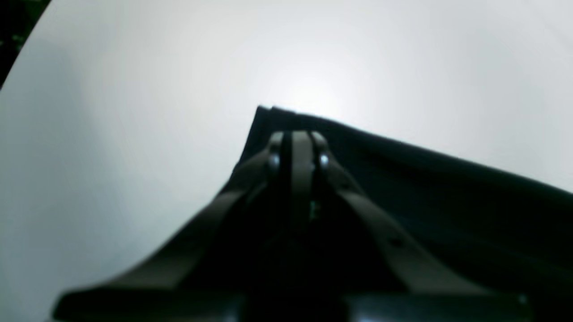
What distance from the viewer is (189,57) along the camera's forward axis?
7.94 inches

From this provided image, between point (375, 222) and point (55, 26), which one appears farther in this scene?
point (55, 26)

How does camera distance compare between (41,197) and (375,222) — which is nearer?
(375,222)

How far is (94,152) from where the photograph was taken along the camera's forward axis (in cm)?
17.9

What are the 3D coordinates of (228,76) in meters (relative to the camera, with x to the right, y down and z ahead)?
(-0.050, -0.070, 0.196)

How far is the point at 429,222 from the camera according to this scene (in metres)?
0.160

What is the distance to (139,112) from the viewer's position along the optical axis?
0.614ft

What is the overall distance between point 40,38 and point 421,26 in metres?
0.335

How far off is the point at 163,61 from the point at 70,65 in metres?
0.079

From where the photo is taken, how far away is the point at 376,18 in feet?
0.699

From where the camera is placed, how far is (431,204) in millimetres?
162

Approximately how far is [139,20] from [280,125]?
0.541 feet

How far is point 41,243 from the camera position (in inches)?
6.33

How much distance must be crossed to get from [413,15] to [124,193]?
0.276 metres

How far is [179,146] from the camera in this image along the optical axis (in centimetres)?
17.9

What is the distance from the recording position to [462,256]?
0.505 feet

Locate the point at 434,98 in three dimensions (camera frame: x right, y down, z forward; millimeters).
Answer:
(112, -51, 189)

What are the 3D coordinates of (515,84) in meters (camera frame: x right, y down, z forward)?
(0.180, -0.064, 0.193)

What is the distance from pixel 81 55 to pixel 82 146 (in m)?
0.086

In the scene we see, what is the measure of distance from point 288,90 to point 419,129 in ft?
0.339

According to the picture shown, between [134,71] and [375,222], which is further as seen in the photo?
[134,71]
